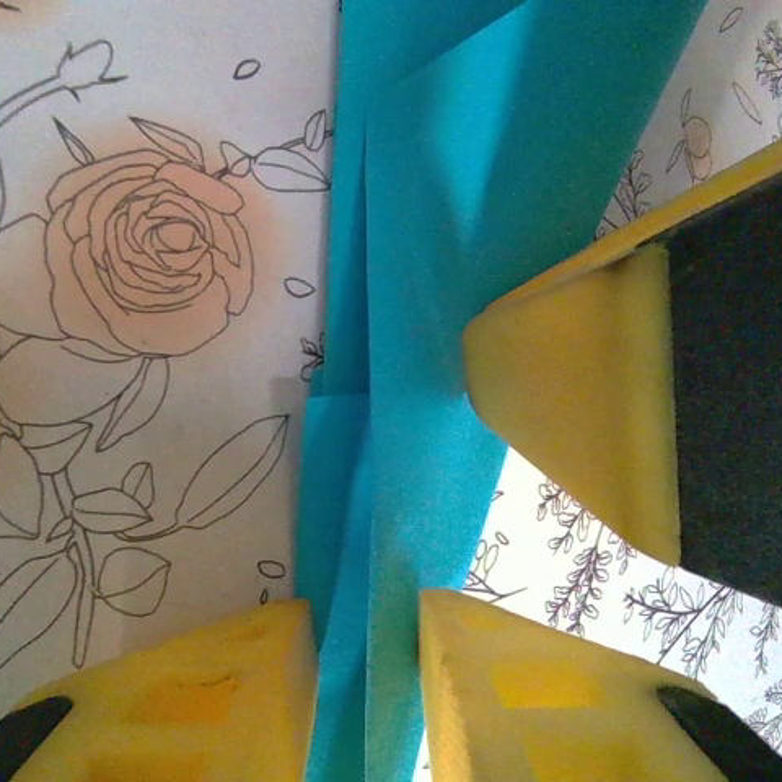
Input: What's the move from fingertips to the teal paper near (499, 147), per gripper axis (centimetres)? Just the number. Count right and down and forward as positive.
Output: 2.3, -6.3, 4.2
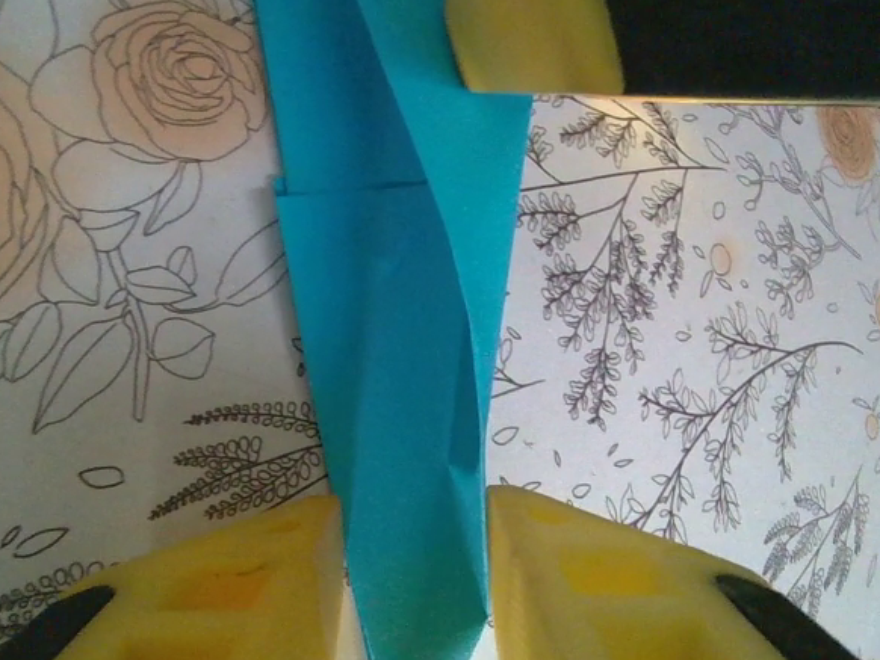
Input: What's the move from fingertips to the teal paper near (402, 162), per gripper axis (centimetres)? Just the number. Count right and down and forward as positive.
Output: -0.2, -5.0, 2.8
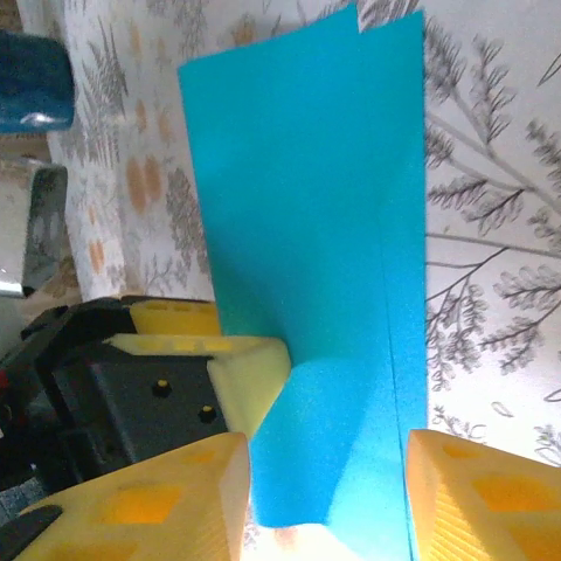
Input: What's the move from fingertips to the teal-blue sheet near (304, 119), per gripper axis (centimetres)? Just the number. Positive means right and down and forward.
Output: -0.6, -5.6, 9.0
